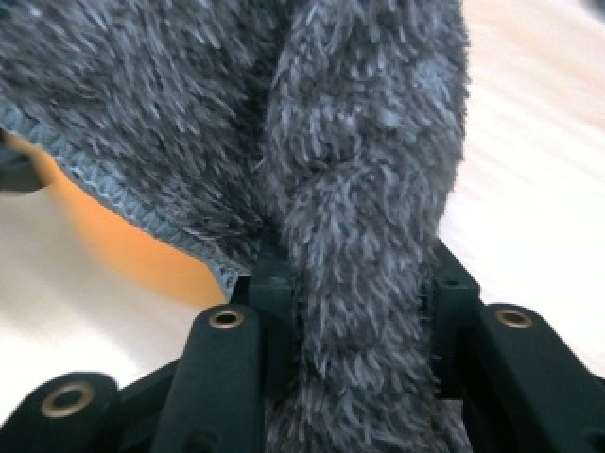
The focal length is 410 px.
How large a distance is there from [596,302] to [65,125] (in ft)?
0.749

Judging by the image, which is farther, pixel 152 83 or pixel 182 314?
pixel 182 314

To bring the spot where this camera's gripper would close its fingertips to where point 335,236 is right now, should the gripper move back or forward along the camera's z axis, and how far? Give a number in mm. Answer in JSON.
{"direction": "back", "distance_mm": 36}

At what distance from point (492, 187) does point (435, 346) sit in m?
0.163

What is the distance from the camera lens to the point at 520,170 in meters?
0.219

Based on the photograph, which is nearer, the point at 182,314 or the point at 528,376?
the point at 528,376

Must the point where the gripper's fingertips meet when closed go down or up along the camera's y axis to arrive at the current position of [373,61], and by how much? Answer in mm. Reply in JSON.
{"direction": "up", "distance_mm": 39}

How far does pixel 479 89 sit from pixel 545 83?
4.1cm

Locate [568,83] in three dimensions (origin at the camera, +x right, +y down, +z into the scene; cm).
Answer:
(15.7, -8.5, 23.9)

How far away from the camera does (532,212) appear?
21.1cm

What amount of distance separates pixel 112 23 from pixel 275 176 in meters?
0.044

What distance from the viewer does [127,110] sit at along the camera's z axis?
0.089 m

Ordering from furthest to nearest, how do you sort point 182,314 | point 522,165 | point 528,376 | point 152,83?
point 522,165, point 182,314, point 152,83, point 528,376

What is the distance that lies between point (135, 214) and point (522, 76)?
24.0 centimetres

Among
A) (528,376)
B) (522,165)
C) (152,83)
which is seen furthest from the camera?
(522,165)

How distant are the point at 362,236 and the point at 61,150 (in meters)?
0.066

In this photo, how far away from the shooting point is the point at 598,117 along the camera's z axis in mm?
231

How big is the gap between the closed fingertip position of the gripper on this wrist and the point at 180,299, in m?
0.109

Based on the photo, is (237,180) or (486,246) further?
(486,246)

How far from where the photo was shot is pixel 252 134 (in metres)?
0.098

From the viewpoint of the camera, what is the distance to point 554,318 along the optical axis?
7.56 inches

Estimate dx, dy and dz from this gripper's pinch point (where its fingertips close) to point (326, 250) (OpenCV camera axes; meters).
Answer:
(-0.006, -0.004, -0.036)

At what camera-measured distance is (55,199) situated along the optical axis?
21.2 cm

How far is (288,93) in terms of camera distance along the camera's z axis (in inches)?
3.17

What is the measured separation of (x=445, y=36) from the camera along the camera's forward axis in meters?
0.075

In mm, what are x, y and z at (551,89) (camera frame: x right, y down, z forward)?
(146, -81, 238)

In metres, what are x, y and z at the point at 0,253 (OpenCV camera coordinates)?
(-0.148, 0.013, 0.202)
